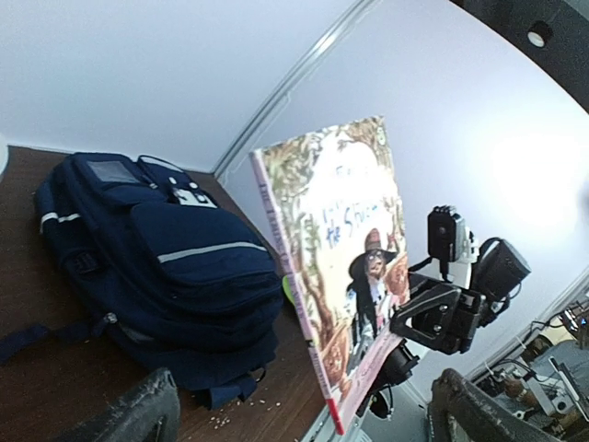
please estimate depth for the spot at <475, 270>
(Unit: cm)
About 32.5 centimeters.
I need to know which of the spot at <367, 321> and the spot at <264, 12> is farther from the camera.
The spot at <264, 12>.
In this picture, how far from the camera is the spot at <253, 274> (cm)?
About 40.2 centimeters.
